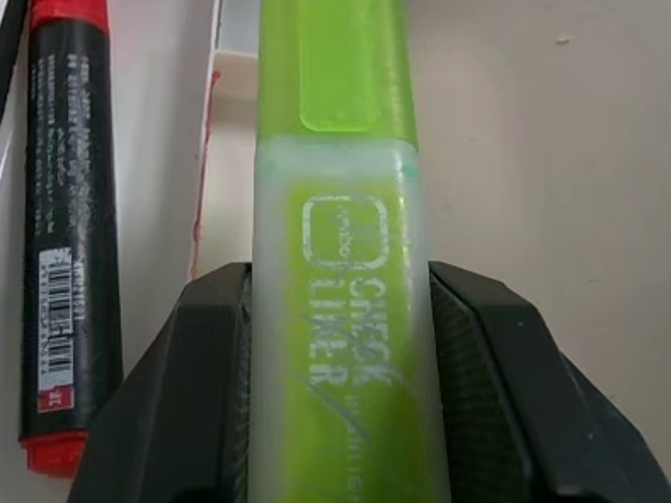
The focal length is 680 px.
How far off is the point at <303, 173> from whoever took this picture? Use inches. 3.6
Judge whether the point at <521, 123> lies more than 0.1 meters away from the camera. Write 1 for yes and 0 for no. 1
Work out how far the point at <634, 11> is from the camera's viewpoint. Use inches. 7.2
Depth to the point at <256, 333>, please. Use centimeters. 8.3
